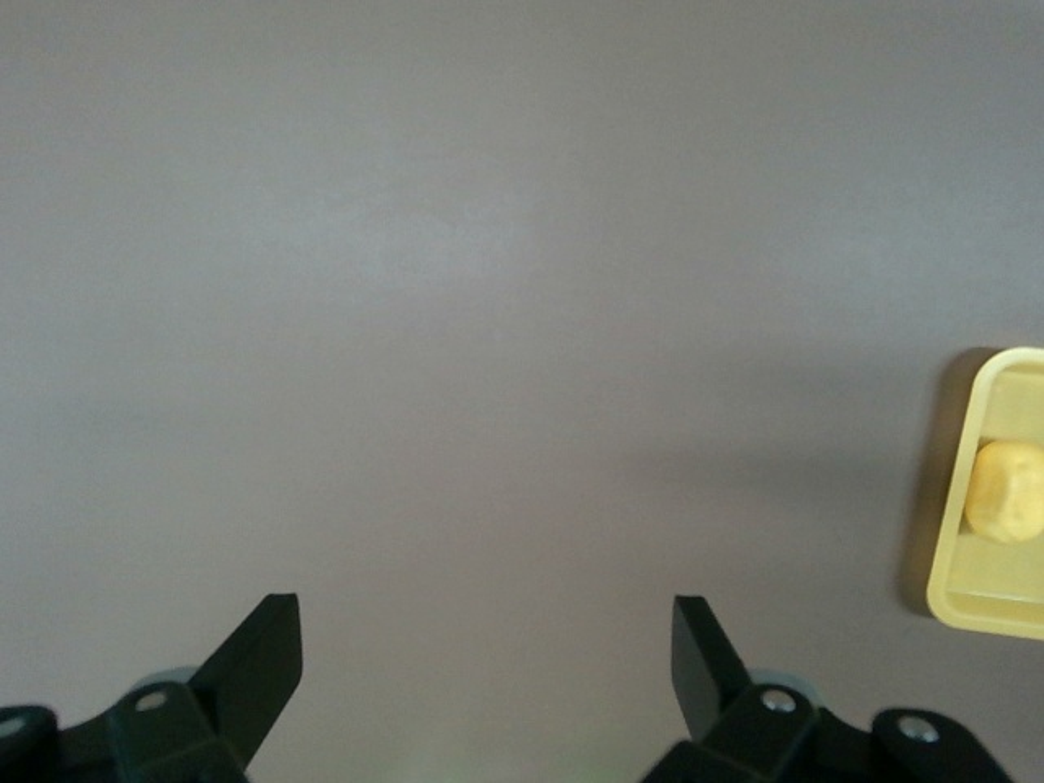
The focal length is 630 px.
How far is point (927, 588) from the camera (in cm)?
58.7
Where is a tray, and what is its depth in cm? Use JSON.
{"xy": [955, 490], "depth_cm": 56.8}
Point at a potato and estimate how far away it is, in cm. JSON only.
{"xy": [1005, 490], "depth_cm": 54.4}
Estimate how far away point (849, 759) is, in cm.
9.9
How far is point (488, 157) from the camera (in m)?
0.59
